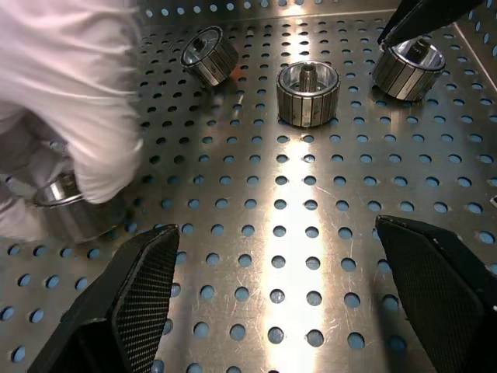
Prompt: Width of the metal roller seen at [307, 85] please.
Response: 0.036 metres

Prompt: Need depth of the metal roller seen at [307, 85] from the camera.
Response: 0.186 metres

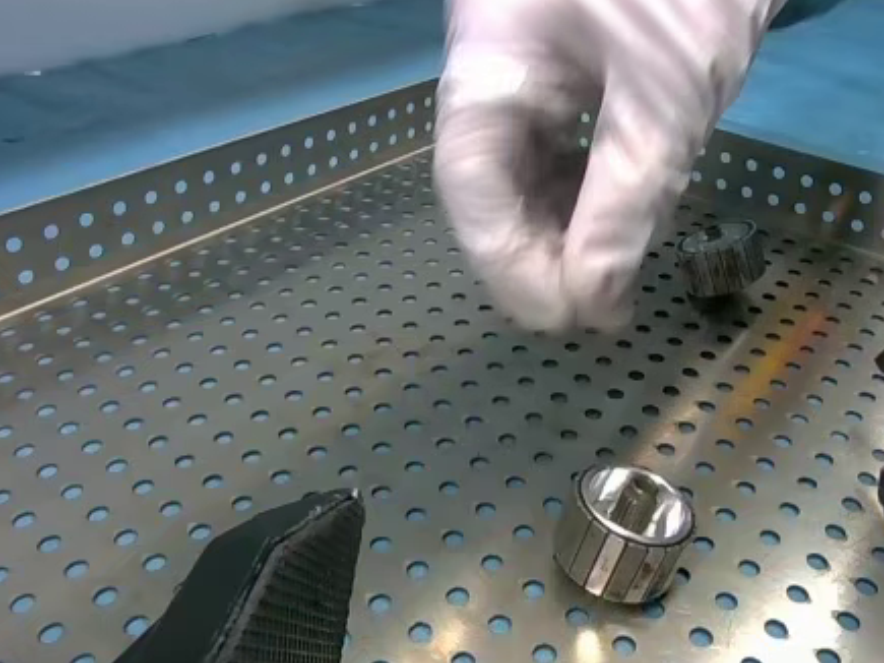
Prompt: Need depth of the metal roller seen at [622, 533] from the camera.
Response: 0.213 metres

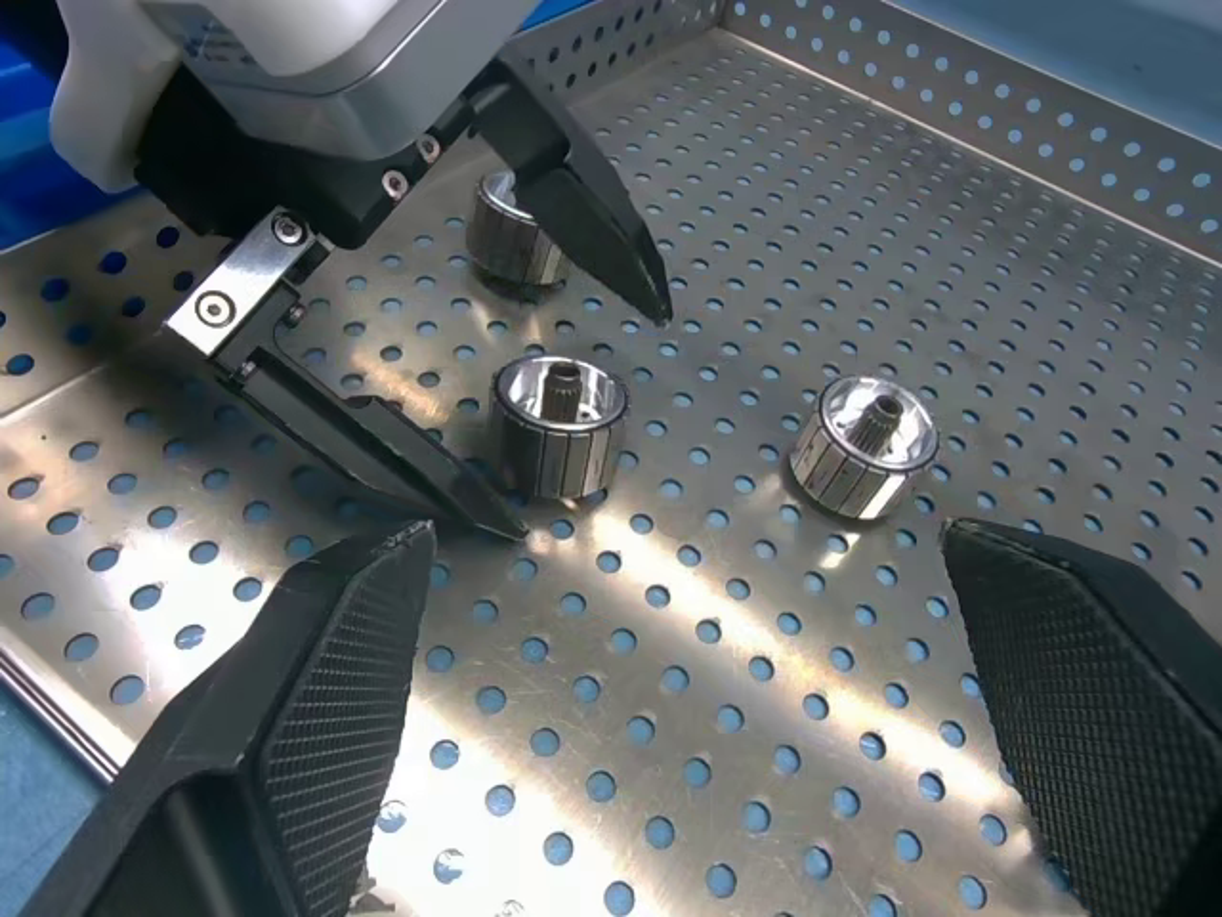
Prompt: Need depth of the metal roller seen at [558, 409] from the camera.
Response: 0.193 metres

